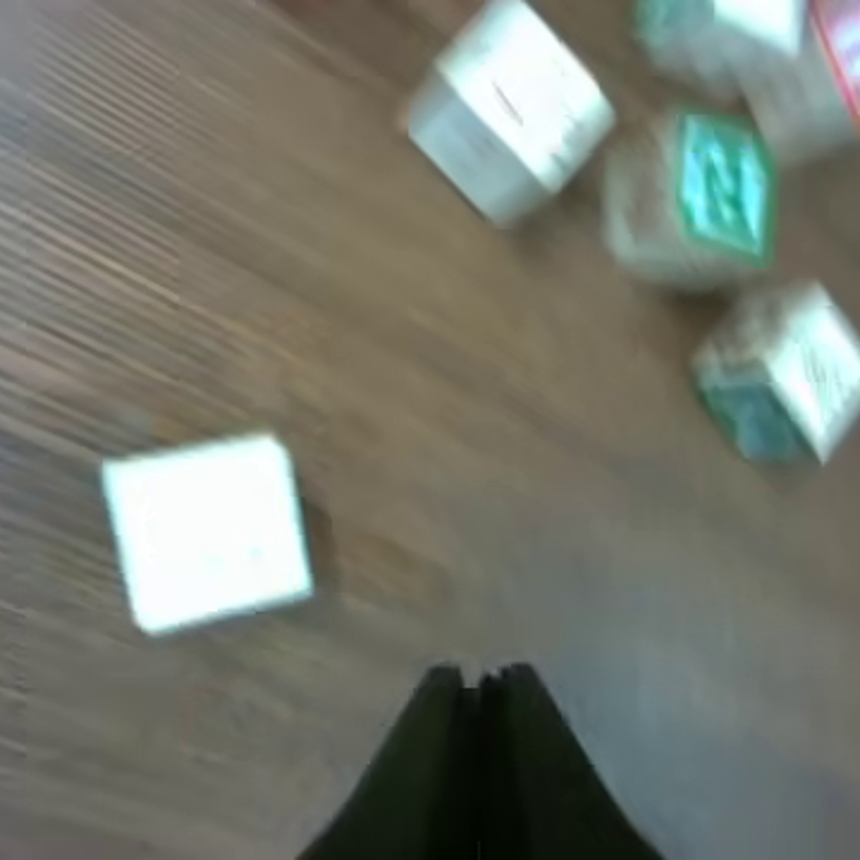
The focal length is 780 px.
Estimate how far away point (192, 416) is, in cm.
16.6
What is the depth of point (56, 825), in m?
0.152
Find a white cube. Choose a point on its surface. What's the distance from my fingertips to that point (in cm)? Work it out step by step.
Where the fingertips would meet: at (480, 706), depth ≈ 9.5 cm
White cube: at (201, 498), depth ≈ 13.9 cm
Ahead = object depth - fingertip depth = 13.9 - 9.5 = 4.4 cm
Right of the fingertips ≈ -5.0 cm
Down from the fingertips ≈ -2.2 cm
Distance = √(ahead² + right² + down²) = √(4.4² + (-5.0)² + (-2.2)²) = 7.0 cm
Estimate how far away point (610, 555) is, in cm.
21.0
